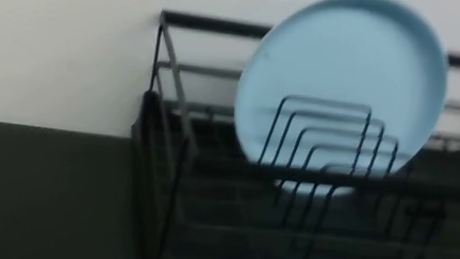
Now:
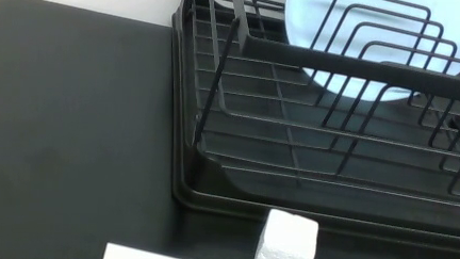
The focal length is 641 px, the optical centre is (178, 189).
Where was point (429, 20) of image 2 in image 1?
[371, 118]
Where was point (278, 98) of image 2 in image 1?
[237, 202]
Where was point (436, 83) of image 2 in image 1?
[379, 184]
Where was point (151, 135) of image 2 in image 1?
[117, 248]
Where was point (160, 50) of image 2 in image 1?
[121, 162]
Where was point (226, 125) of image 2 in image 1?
[189, 231]
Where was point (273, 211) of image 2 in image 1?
out of view
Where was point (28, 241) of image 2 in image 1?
out of view
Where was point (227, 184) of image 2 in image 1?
out of view
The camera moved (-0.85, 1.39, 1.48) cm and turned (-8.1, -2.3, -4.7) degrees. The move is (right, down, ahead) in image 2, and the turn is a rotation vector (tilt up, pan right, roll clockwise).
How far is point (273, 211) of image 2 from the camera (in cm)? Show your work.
Same point in image 1: out of view, so can't triangulate
Depth by eye ≈ 46.9 cm
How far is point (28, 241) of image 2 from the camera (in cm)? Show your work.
Same point in image 1: out of view, so can't triangulate
Depth by eye ≈ 42.5 cm
